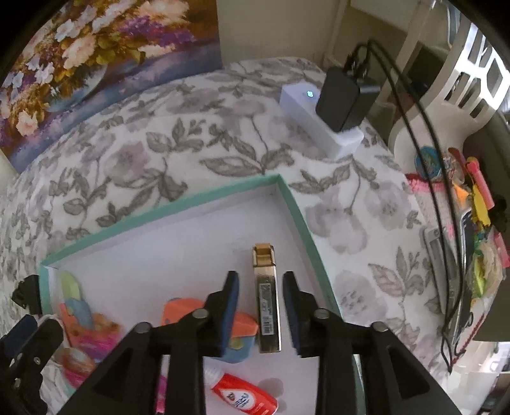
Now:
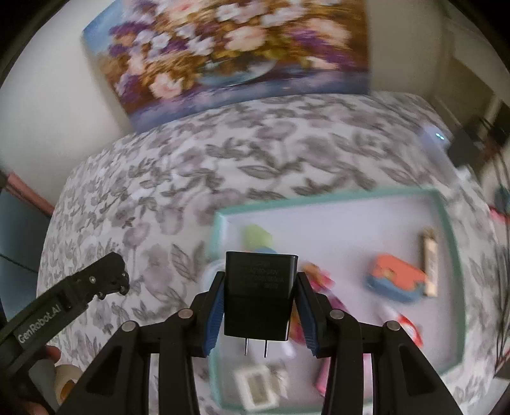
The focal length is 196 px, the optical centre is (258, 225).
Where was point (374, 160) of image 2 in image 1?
[192, 153]
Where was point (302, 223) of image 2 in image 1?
[99, 264]
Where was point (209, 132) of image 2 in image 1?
[54, 166]
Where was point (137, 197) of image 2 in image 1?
[15, 249]
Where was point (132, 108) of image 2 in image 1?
[9, 151]
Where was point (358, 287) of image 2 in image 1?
hidden
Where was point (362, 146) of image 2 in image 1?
[180, 138]
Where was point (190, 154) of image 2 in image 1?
[40, 194]
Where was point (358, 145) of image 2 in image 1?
[175, 139]
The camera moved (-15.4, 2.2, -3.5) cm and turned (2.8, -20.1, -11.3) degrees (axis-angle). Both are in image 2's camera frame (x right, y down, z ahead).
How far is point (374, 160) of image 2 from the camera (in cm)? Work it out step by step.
Same point in image 1: (192, 153)
Lens distortion: too large to triangulate
Estimated depth: about 23.9 cm
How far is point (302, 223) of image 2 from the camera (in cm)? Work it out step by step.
Same point in image 1: (99, 264)
Lens distortion: too large to triangulate
Estimated depth: about 22.3 cm
